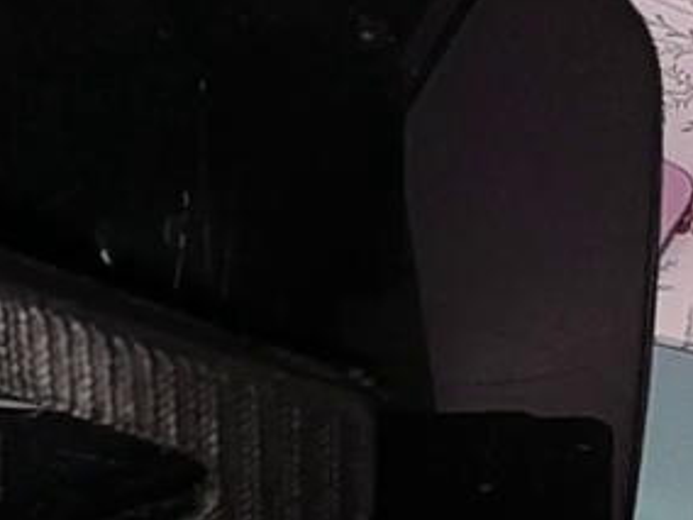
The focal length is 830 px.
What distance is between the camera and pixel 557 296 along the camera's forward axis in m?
0.079

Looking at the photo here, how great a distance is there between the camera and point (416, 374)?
0.261ft

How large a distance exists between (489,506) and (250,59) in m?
0.050

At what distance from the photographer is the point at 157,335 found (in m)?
0.067

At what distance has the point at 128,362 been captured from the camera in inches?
2.60

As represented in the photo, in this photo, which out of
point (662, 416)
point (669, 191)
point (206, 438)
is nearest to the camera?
point (206, 438)

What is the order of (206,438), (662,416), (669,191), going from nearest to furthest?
(206,438)
(662,416)
(669,191)

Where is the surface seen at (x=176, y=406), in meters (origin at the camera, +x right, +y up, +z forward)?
(-0.014, -0.012, 0.068)

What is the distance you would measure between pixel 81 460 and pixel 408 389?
3.3 centimetres

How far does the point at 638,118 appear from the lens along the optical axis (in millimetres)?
76

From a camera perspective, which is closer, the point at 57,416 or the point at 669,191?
the point at 57,416

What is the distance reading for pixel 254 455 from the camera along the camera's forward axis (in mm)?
70

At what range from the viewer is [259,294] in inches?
3.04

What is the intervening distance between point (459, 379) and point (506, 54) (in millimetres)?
31

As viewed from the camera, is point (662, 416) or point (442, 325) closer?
point (442, 325)

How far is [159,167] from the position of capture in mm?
75

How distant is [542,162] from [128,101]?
1.54 inches

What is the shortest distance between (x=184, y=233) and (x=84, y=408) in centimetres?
1.9

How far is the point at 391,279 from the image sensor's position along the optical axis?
78mm

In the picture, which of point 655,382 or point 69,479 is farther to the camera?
point 655,382

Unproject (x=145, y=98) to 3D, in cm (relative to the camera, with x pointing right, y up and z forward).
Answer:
(-1.8, 1.5, 7.4)

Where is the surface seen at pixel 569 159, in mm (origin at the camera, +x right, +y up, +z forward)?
(21, 10, 77)

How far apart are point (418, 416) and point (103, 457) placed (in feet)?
0.103
